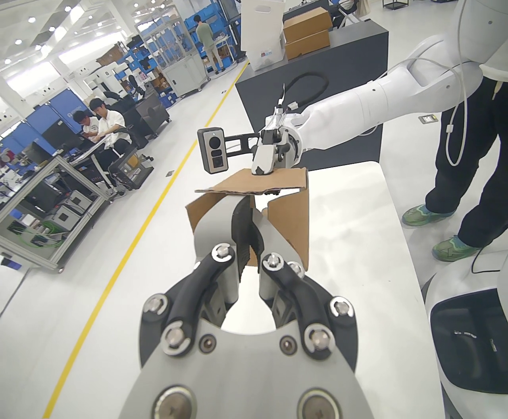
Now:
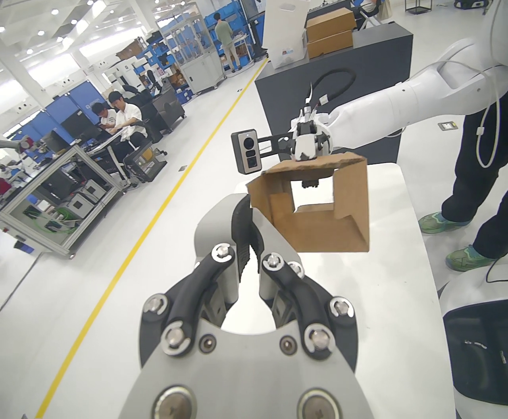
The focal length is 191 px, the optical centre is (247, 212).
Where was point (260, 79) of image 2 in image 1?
[240, 82]
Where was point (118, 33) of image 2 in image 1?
[98, 38]
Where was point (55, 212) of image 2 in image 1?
[41, 226]
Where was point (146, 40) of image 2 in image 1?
[126, 45]
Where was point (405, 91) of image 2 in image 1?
[375, 90]
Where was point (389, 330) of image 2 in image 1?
[376, 330]
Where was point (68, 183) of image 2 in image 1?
[53, 195]
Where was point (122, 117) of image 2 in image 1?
[104, 124]
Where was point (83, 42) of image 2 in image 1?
[63, 49]
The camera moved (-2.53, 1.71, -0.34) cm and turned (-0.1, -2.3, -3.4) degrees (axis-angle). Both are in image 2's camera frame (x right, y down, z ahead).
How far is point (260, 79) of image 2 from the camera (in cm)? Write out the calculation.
Match in image 1: (240, 82)
Lens distortion: small
Corrected for the turn = (240, 82) rotated by (0.1, 2.3, 3.4) degrees = (255, 82)
Parallax in x = 255 − 260 = -5 px, too small to triangulate
Estimated depth ≈ 101.7 cm
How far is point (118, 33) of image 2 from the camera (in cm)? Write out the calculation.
Match in image 1: (98, 38)
Lens distortion: too large to triangulate
Estimated depth ≈ 542.4 cm
